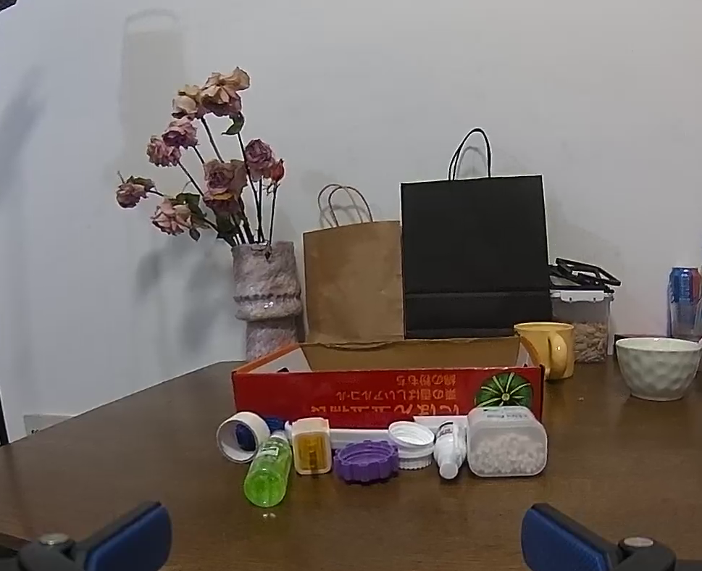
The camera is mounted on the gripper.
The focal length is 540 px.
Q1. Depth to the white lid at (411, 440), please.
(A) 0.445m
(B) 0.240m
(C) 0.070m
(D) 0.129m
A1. (A)

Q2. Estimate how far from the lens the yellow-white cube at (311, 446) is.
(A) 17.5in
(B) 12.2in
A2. (A)

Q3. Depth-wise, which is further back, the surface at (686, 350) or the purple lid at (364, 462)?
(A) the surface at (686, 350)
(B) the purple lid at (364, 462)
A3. (A)

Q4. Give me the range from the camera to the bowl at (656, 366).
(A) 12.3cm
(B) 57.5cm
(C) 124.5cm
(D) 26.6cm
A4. (B)

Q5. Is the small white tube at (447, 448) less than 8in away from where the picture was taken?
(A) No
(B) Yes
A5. (A)

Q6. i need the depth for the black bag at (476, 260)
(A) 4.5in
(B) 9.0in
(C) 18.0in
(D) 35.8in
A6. (D)

